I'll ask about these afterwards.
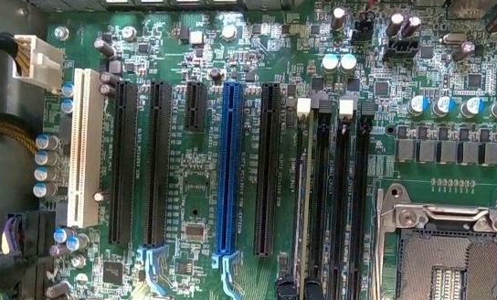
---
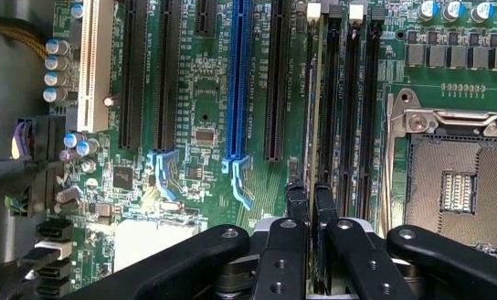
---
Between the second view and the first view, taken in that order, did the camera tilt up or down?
Up

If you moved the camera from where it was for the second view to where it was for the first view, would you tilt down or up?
Up

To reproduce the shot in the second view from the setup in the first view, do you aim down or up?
Down

